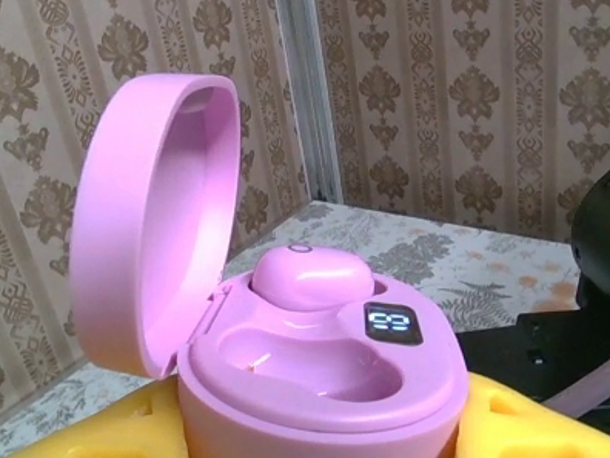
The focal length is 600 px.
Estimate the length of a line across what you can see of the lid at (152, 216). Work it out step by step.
Physical size: about 3.7 cm
Edge pixels: (129, 371), (175, 74)
Apparent size = sqrt((175 - 129)^2 + (371 - 74)^2) = 301 px
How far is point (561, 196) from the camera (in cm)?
75.4
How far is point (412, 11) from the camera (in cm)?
77.4
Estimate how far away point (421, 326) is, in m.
0.09
